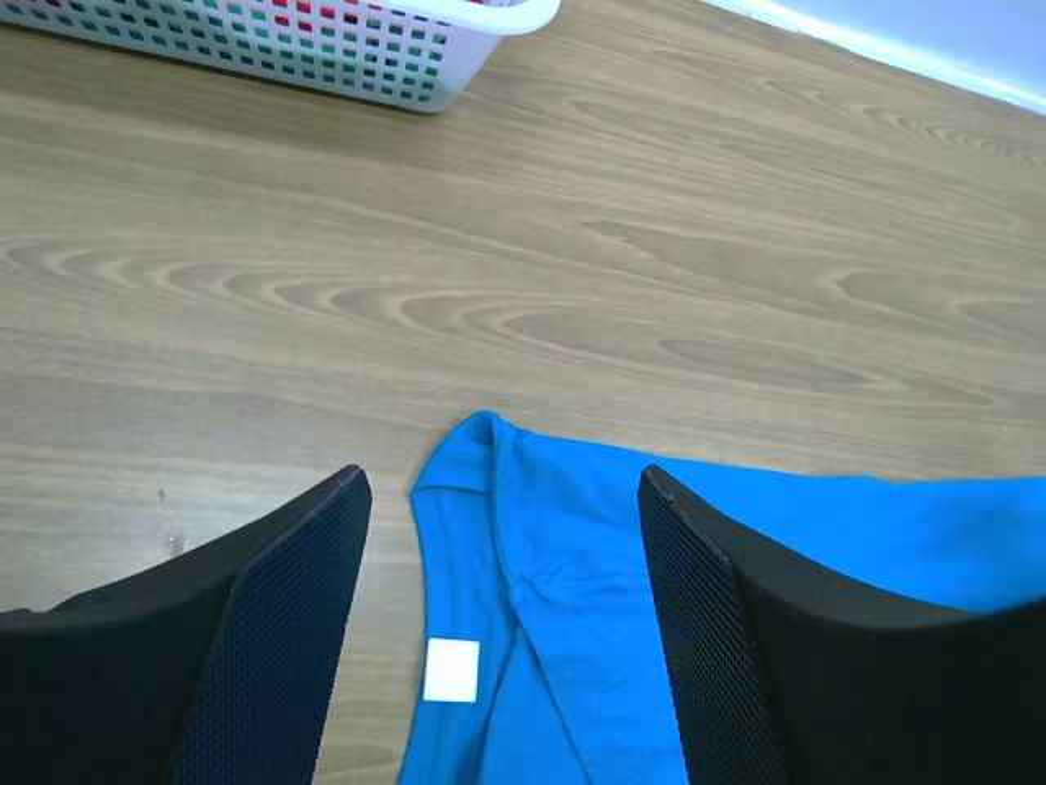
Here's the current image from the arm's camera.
The basket near x=397, y=53 to the cloth near x=528, y=515, how far? Tell me briefly. -> I get 9.4 inches.
How much jaw opening does the white label require? Tell me briefly. -> Looks like 0.9 inches.
